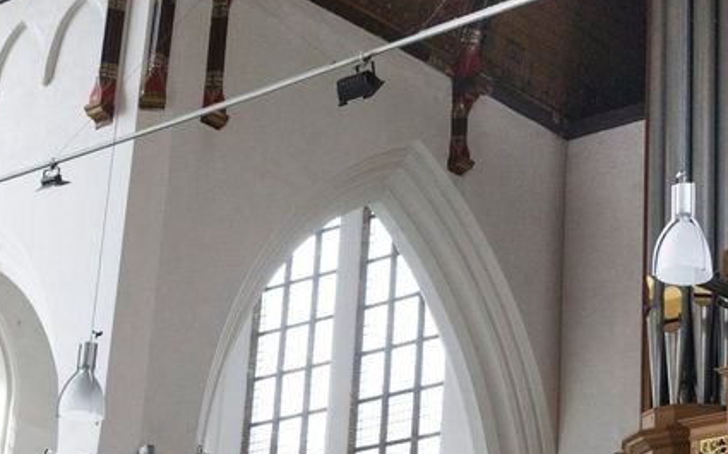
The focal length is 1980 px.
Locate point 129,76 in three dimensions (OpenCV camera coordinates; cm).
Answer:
(-179, -116, 1543)

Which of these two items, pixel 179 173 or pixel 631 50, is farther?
pixel 631 50

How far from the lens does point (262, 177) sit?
15837 mm

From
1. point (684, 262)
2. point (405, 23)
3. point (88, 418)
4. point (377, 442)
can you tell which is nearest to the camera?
point (684, 262)

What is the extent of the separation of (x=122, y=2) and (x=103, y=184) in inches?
58.3

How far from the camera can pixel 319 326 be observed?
2295 centimetres

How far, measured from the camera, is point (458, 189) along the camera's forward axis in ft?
56.7

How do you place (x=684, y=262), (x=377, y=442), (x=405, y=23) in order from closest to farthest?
(x=684, y=262), (x=405, y=23), (x=377, y=442)

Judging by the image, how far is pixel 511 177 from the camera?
58.4 ft

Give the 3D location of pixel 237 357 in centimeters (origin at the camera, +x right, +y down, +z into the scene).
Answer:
(-144, 149, 2300)

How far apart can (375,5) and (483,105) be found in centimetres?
146

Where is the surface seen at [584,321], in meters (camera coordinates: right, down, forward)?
(1.96, 0.84, 17.52)

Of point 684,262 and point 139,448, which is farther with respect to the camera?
point 139,448

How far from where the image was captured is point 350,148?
54.5ft

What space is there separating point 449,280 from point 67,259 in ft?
12.2

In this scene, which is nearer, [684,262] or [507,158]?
[684,262]

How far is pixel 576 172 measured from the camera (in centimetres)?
1822

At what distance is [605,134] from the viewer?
1811 centimetres

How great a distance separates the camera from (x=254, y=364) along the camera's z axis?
76.3 feet

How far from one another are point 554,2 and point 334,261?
6067 millimetres

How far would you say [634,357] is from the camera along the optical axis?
1692cm

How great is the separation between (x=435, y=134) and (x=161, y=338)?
144 inches

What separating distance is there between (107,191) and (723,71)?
4.92 meters
